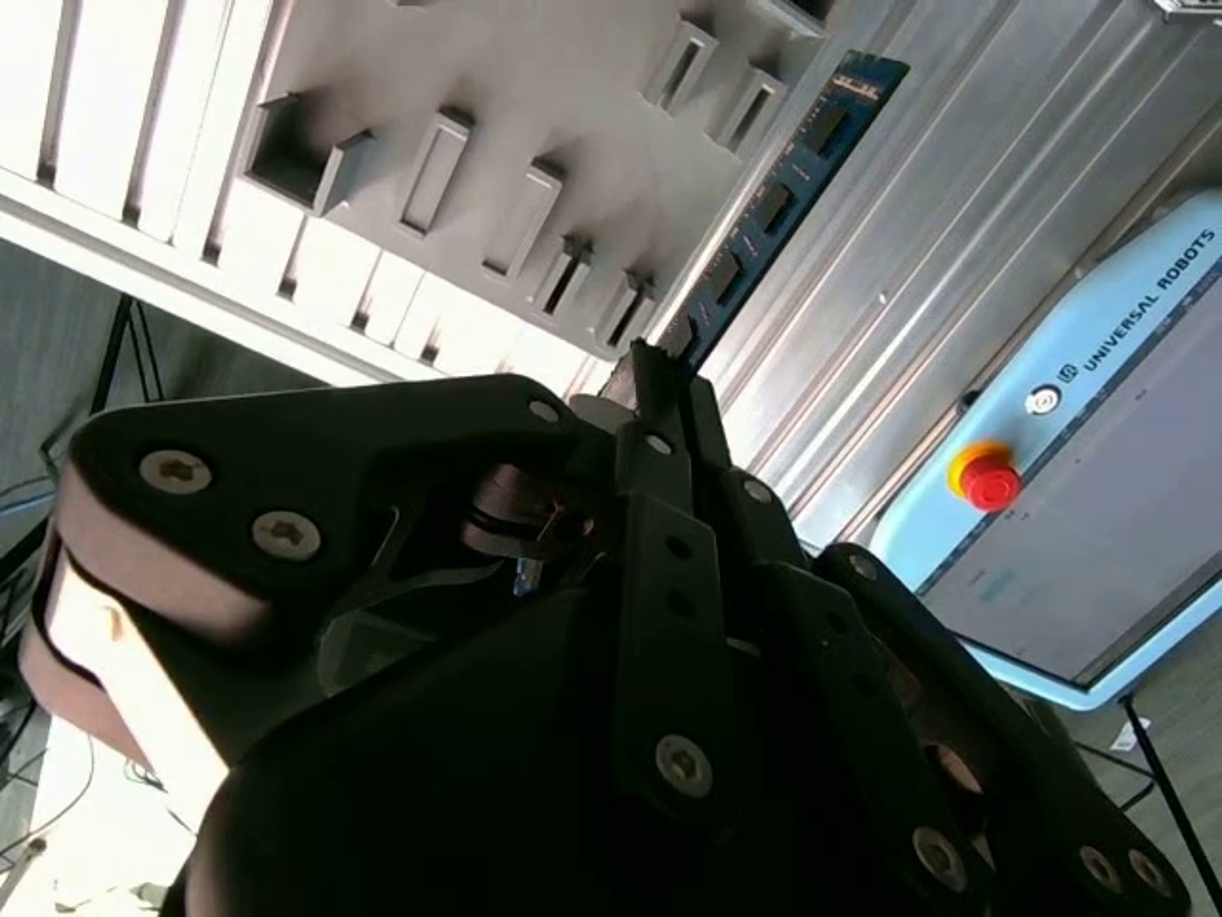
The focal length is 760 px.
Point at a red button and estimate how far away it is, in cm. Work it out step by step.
Pixel: (990, 482)
Edge pixels: (961, 483), (1020, 483)
Size in pixels = 1020 - 961 = 59 px
Real size ~ 2.9 cm
Depth = focal length * real size / size in pixels = 760 * 2.9 / 59 = 37.4 cm
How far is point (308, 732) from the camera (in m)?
0.061
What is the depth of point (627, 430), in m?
0.128
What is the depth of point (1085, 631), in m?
0.481
